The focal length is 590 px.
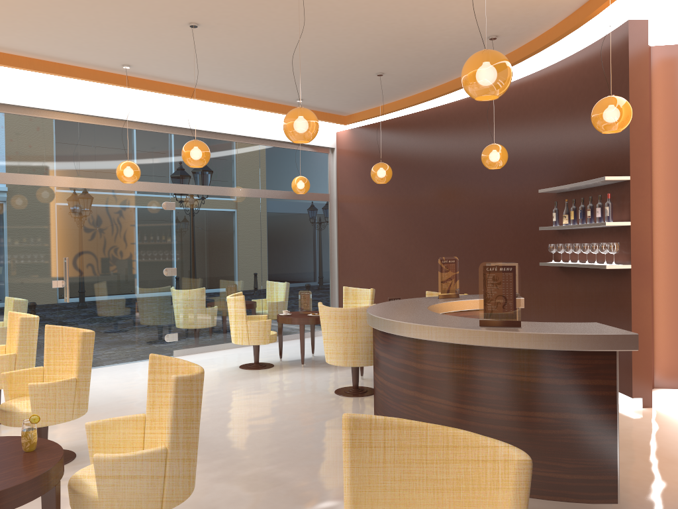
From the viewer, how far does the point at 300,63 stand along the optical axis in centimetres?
757

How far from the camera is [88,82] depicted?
782 cm

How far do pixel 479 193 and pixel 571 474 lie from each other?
215 inches

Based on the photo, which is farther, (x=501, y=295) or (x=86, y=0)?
(x=86, y=0)

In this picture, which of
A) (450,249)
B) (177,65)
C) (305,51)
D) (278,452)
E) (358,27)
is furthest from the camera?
(450,249)

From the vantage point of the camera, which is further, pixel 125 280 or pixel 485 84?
pixel 125 280

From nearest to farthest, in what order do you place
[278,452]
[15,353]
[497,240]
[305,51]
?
1. [278,452]
2. [15,353]
3. [305,51]
4. [497,240]

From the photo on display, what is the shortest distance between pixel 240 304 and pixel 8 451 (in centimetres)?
498

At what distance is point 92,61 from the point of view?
7.33m

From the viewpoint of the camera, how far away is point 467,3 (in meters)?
5.77

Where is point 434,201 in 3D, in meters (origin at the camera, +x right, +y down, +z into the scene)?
(1.49, -0.84, 9.23)

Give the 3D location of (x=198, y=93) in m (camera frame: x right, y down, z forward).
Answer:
(-2.07, -2.37, 8.66)

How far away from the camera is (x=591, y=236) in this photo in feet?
21.2

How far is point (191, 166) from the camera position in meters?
6.14

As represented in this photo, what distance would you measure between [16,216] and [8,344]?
216 centimetres

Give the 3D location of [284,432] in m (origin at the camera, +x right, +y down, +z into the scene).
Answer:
(-0.48, 1.57, 5.19)

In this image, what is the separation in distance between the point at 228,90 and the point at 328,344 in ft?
14.6

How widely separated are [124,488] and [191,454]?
36 centimetres

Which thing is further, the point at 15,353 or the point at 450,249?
the point at 450,249

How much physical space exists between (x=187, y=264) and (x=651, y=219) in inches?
252

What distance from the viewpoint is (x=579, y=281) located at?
670cm

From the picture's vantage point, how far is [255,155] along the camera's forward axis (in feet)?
32.6

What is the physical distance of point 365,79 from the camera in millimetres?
8302
